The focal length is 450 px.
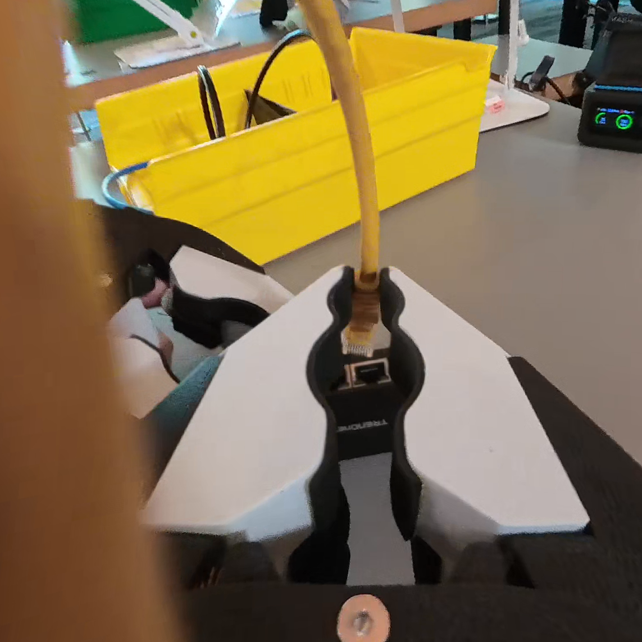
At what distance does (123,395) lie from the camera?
6.4 cm

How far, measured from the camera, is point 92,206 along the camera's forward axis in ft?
0.688

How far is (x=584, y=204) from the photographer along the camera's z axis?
0.338 metres

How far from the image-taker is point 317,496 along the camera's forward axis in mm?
72

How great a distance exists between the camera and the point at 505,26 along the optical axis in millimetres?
774

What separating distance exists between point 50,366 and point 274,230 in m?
0.298

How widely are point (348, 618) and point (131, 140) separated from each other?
0.474 metres

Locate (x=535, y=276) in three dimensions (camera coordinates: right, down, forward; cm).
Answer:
(14.5, -3.0, 28.9)

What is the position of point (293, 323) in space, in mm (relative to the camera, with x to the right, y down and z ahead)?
(-6, 0, 107)

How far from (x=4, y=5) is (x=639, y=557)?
0.097 metres

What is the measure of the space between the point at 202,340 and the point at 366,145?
0.157 metres

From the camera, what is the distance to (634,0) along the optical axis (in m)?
1.923

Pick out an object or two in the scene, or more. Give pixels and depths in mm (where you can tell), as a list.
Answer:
- yellow bin [296, 144]: 306 mm
- switch [363, 418]: 200 mm
- plug [362, 325]
- white lamp stand [516, 5]: 457 mm

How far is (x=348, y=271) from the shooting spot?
0.128 m

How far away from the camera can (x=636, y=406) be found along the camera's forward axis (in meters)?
0.205
